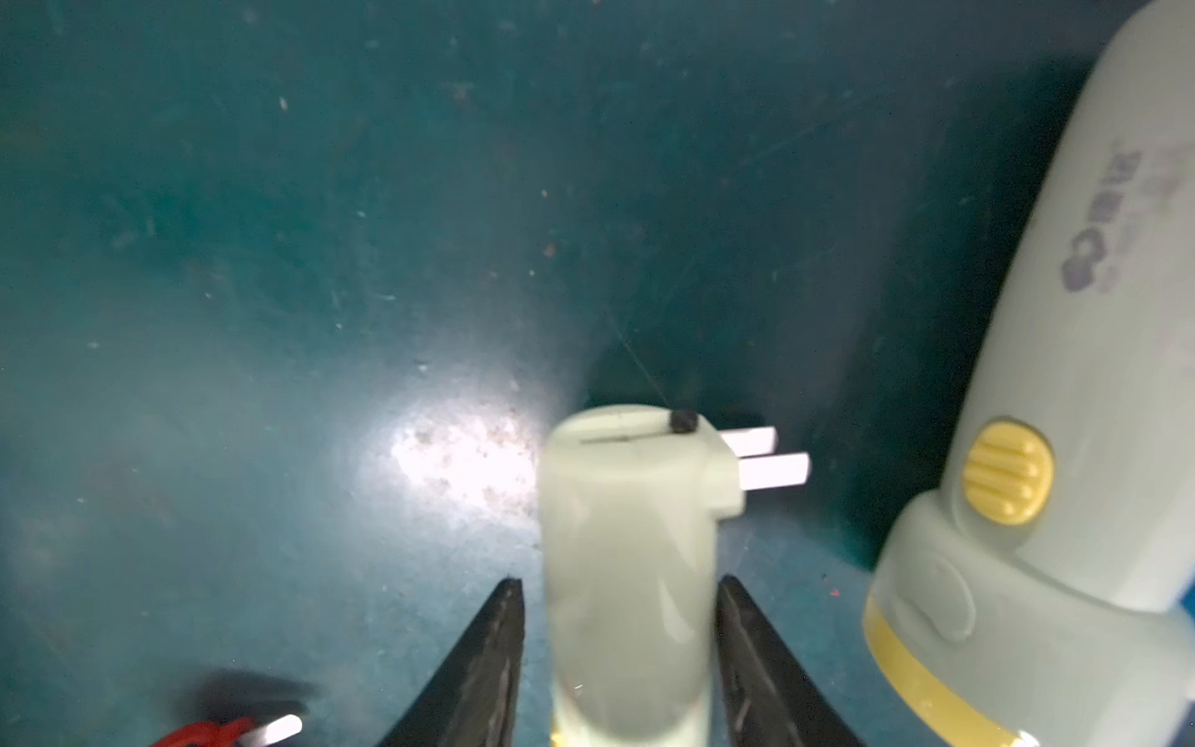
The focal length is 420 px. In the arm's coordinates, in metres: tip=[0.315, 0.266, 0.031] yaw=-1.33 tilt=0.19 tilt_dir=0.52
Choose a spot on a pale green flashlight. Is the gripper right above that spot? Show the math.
Pale green flashlight: at (621, 549)
Spot straight below the gripper: (608, 605)
Gap right in the picture ≈ 0.003 m
Gap up in the picture ≈ 0.022 m
Picture right, in the arm's axes = (cos(yaw), sin(yaw)) = (cos(-1.33), sin(-1.33)) = (0.238, -0.971)
Picture up, in the arm's axes = (-sin(yaw), cos(yaw)) = (0.971, 0.238)
Move = gap right × picture right + gap up × picture up = 0.003 × (0.238, -0.971) + 0.022 × (0.971, 0.238) = (0.022, 0.002) m
New position = tip + move = (0.315, 0.266) + (0.022, 0.002) = (0.337, 0.268) m
Distance to move = √(0.022² + 0.002²) = 0.022 m
Lined up (within 0.02 m)? 0.022 ≥ 0.02, so no
